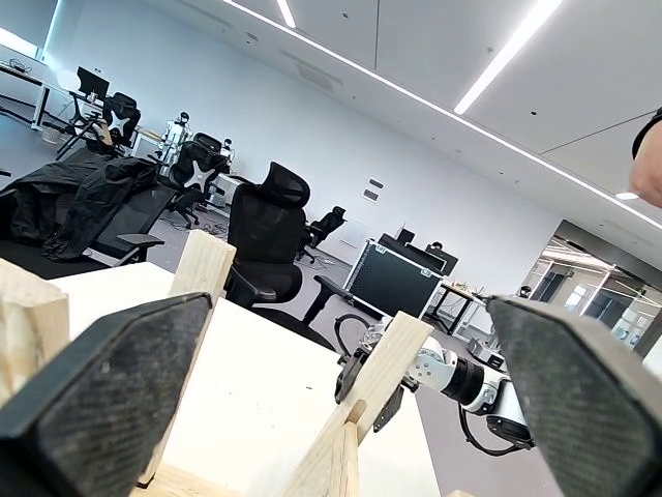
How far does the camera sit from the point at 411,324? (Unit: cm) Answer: Around 25.6 cm.
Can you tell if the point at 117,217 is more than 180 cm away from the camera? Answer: Nope
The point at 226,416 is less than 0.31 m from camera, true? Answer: Nope
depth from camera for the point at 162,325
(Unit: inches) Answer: Depth: 2.8 in.
